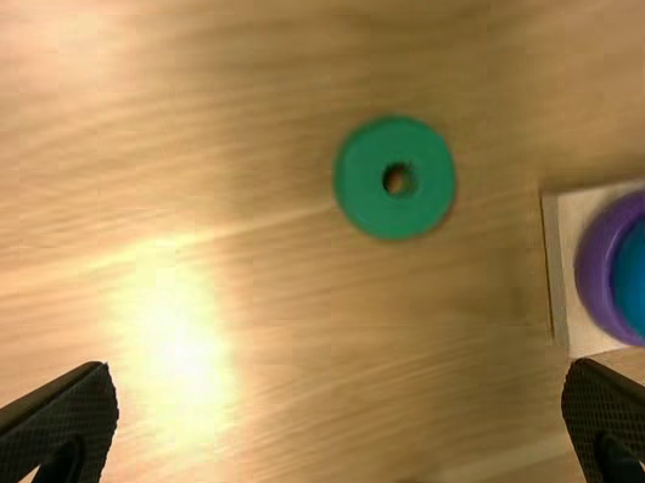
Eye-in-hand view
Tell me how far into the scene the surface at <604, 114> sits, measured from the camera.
The surface at <604, 114> sits about 23.8 cm away.
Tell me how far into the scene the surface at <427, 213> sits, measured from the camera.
The surface at <427, 213> sits about 21.7 cm away.
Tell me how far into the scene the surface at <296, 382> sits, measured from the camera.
The surface at <296, 382> sits about 24.4 cm away.
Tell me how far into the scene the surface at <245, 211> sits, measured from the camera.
The surface at <245, 211> sits about 22.7 cm away.
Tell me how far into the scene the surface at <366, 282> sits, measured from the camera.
The surface at <366, 282> sits about 23.9 cm away.
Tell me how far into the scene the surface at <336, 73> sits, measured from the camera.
The surface at <336, 73> sits about 22.1 cm away.
